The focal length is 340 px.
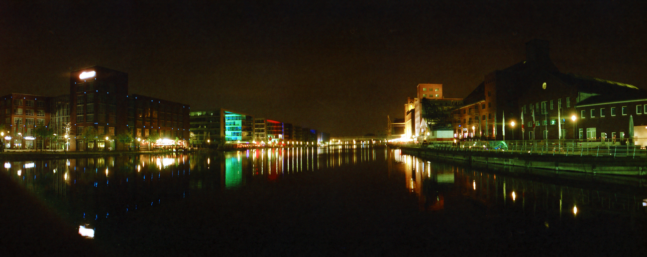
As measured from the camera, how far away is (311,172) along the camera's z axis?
85.2ft

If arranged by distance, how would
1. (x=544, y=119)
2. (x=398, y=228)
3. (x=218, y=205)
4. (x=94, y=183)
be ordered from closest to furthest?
(x=398, y=228), (x=218, y=205), (x=94, y=183), (x=544, y=119)

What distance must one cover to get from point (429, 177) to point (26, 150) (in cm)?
9392

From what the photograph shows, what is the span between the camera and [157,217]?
1009 centimetres

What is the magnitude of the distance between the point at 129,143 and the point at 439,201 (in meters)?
81.6

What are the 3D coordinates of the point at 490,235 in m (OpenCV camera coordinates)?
(4.06, 2.60, 8.17)

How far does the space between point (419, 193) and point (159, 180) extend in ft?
48.0

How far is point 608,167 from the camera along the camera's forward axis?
2150cm

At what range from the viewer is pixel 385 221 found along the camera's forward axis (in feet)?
31.3

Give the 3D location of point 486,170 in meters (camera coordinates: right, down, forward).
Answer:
(12.94, 3.36, 26.78)

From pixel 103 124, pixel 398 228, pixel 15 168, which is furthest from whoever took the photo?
pixel 103 124

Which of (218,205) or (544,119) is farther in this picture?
(544,119)

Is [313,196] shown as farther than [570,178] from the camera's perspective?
No

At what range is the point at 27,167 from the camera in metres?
29.8

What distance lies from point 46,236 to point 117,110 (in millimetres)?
82361

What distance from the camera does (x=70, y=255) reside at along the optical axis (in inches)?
269

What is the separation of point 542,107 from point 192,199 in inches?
2112

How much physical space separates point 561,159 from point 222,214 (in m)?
24.6

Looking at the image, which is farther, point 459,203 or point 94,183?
point 94,183

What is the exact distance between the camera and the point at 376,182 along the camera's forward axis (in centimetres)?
1931

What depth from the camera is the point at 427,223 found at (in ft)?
30.8

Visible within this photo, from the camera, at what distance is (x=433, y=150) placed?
2066 inches

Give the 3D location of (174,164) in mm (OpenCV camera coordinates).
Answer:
(-15346, 3689, 34719)
